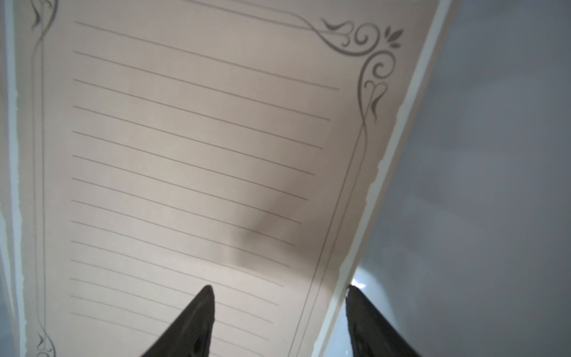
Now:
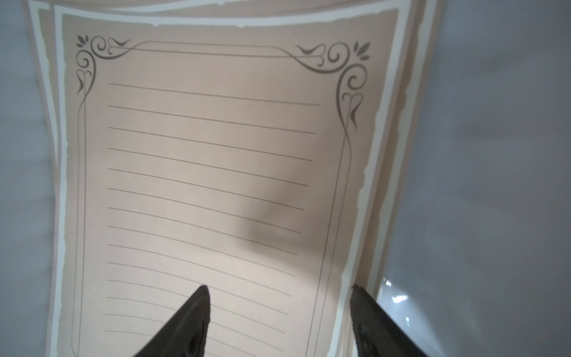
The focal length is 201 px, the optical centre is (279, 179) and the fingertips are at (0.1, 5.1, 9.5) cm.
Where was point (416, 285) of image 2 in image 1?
[381, 268]
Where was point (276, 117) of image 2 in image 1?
[287, 96]
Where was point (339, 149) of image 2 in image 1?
[354, 139]
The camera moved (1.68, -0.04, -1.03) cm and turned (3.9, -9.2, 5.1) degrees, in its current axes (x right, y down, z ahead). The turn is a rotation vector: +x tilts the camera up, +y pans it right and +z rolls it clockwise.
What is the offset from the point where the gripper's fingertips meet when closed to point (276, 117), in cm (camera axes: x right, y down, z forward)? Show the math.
In image 1: (287, 96)
Lens distortion: small
With the camera's turn undone = (287, 96) rotated by (-3.9, 9.2, -5.1) degrees = (312, 109)
Disparity in x = 312 − 276 = 36 px
Pixels from centre = 312 − 279 = 33 px
Depth = (focal length × move right − pixels from centre × move ahead) / disparity = (201 × 1.68 − 33 × (-1.03)) / 36 = (337.68 − (-33.99)) / 36 = 371.67 / 36 = 10.3 cm
Right of the camera ≈ -0.1 cm
Down from the camera ≈ -3.0 cm
Offset = (right, down, depth) − fingertips = (-0.1, -3.0, 10.3) − (0.1, 5.1, 9.5) = (-0.2, -8.1, 0.8) cm
Would the fingertips close on that exact spot? no
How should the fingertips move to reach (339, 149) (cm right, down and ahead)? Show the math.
In image 1: (354, 139)
Lens distortion: small
With the camera's turn undone = (354, 139) rotated by (-3.9, 9.2, -5.1) degrees = (389, 142)
Disparity in x = 389 − 339 = 50 px
Pixels from centre = 389 − 279 = 110 px
Depth = (focal length × move right − pixels from centre × move ahead) / disparity = (201 × 1.68 − 110 × (-1.03)) / 50 = (337.68 − (-113.3)) / 50 = 450.98 / 50 = 9.0 cm
Right of the camera = (x − centre x) × depth / focal length = (339 − 279) × 9.0 / 201 = 2.7 cm
Down from the camera = (y − centre y) × depth / focal length = (149 − 179) × 9.0 / 201 = -1.3 cm
Offset = (right, down, depth) − fingertips = (2.7, -1.3, 9.0) − (0.1, 5.1, 9.5) = (2.6, -6.4, -0.5) cm
Would the fingertips close on that exact spot? no
